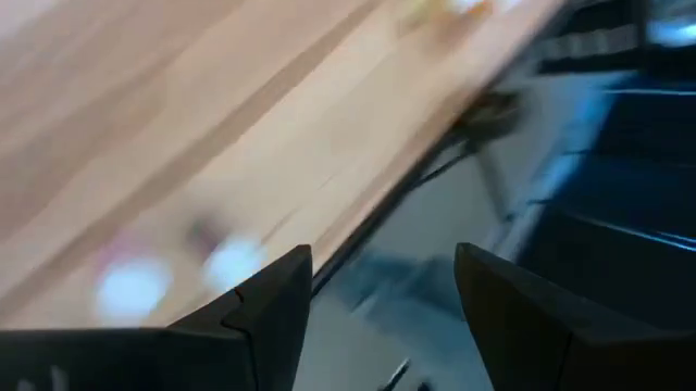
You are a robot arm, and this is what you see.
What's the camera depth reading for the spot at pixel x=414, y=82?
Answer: The spot at pixel x=414, y=82 sits about 32.0 cm away.
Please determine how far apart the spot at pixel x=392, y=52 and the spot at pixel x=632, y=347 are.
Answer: Close to 28.9 cm.
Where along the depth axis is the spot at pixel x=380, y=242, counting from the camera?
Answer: Depth: 34.8 cm.
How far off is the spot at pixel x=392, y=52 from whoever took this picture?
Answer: That's 29.7 cm.
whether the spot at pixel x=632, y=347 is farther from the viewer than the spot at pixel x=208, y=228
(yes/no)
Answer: No.
